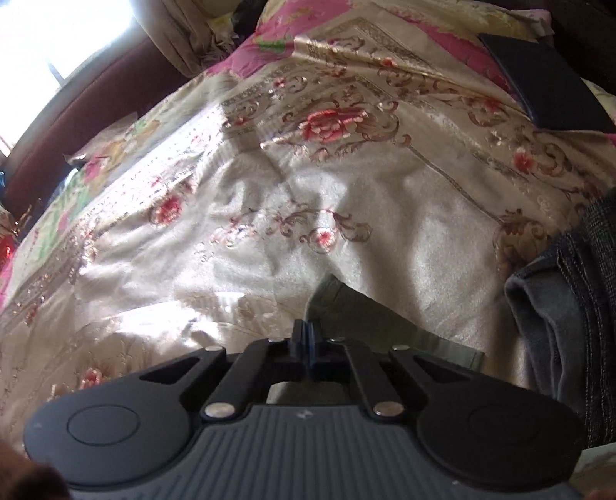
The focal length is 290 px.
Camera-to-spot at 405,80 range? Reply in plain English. Close to 321 mm.
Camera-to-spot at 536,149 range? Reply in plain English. Close to 204 mm.
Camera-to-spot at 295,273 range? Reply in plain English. Close to 256 mm.
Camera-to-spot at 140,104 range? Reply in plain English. Close to 1395 mm.
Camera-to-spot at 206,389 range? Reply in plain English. Close to 72 mm.
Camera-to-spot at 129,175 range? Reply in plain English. Close to 514 mm.
